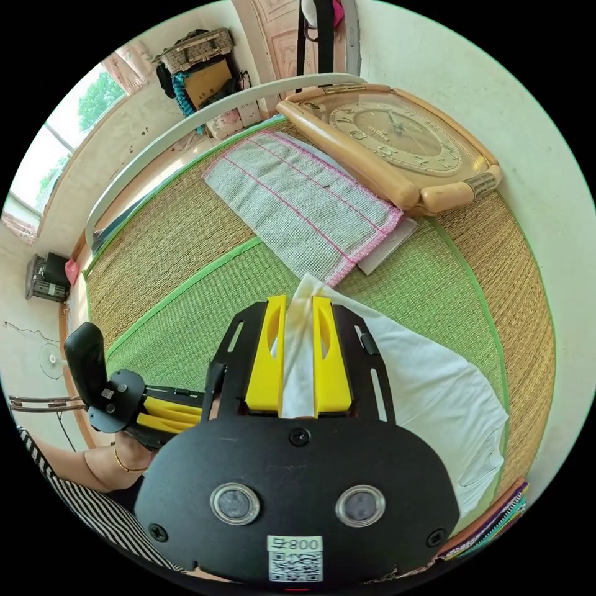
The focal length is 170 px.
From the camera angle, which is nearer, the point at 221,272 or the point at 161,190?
the point at 221,272

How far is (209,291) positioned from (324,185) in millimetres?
225

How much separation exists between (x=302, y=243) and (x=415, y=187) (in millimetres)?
156

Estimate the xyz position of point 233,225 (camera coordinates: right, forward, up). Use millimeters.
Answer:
(-104, 241, 118)

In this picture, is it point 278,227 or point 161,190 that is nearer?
point 278,227

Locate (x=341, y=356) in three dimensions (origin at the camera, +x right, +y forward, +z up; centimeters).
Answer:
(1.9, 7.7, -2.5)

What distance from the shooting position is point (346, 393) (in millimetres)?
62

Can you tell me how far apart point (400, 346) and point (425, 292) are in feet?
0.266

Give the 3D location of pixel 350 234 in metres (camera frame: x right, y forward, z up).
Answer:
(0.061, 0.200, 0.083)

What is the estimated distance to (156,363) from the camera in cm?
21.5

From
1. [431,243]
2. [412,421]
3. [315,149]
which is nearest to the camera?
[412,421]

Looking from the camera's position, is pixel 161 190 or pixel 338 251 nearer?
pixel 338 251

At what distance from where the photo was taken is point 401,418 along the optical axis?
167 millimetres

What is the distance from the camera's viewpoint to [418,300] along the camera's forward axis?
0.193 metres

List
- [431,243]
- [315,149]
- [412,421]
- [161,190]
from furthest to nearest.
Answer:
[161,190] > [315,149] > [431,243] > [412,421]

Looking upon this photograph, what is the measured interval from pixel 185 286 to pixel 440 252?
0.381 meters

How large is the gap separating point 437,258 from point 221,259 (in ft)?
1.019

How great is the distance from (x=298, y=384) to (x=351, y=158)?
290 mm

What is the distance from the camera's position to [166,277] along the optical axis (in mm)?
240

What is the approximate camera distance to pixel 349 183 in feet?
0.703

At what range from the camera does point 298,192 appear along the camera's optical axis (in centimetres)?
22.0

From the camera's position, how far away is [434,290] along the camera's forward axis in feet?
0.630

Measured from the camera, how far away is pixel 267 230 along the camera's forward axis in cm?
22.3
